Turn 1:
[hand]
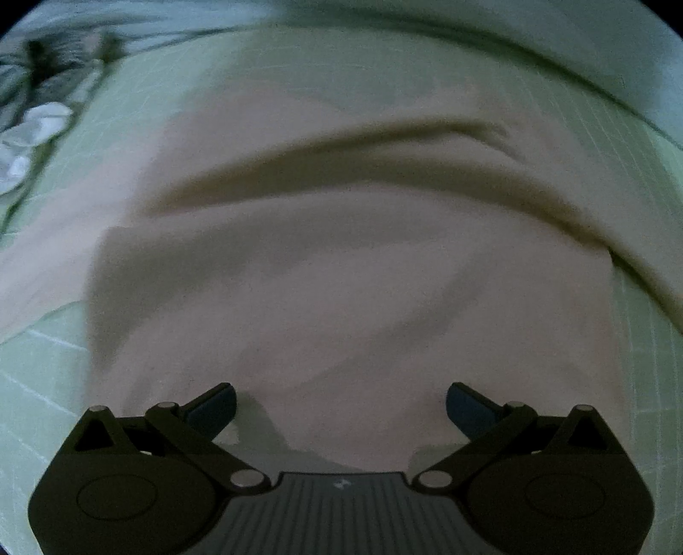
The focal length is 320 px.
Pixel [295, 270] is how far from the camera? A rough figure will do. around 18 centimeters
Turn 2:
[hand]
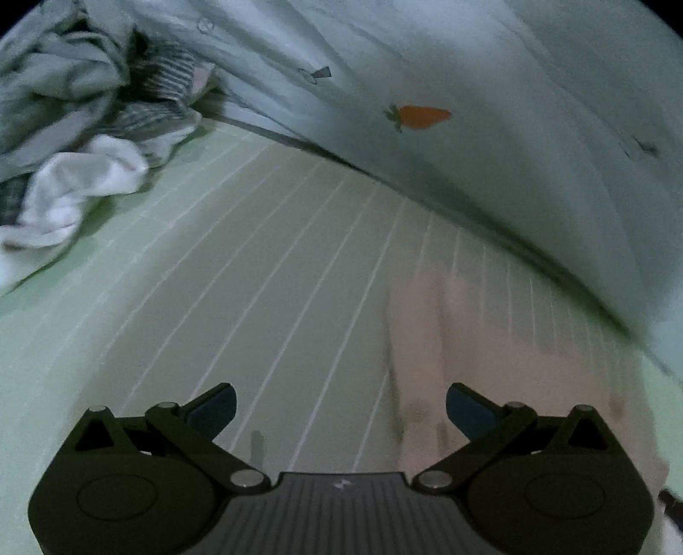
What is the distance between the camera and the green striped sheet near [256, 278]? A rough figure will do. around 26 centimeters
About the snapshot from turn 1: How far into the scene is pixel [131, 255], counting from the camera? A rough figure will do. around 19 centimeters
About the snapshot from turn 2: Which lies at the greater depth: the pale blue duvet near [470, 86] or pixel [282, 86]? pixel [282, 86]
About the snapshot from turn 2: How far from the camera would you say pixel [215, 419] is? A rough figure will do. around 11 centimeters
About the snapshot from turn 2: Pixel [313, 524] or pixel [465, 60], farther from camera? pixel [465, 60]
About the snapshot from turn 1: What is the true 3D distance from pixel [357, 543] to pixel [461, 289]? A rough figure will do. around 15 centimeters
